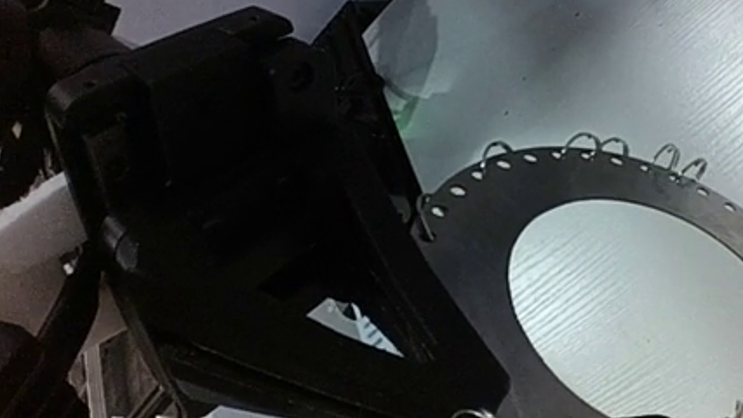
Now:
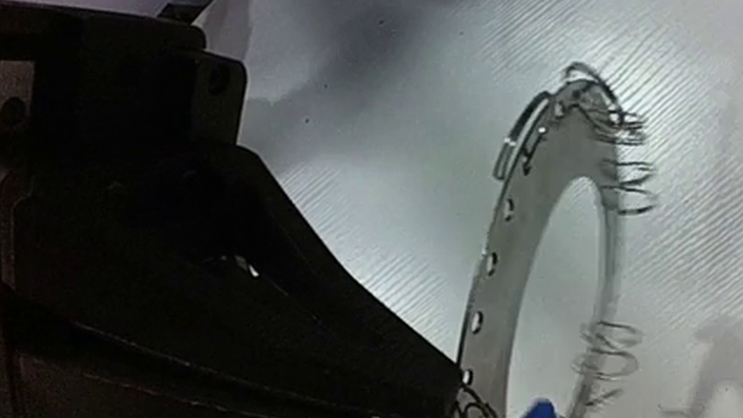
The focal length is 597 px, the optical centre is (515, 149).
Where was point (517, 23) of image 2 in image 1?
[716, 10]
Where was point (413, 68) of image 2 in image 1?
[613, 58]
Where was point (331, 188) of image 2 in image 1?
hidden
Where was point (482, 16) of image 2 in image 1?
[680, 4]
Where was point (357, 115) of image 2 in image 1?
[558, 106]
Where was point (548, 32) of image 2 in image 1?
out of view
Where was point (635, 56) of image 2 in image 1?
out of view
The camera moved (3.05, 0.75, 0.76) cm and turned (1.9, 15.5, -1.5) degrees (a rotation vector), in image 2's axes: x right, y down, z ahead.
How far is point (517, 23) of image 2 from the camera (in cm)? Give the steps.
Match in image 1: (716, 10)
Lens distortion: too large to triangulate
Depth ≈ 41.3 cm
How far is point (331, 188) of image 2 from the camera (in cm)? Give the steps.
Match in image 1: hidden, so can't triangulate
Depth ≈ 43.2 cm
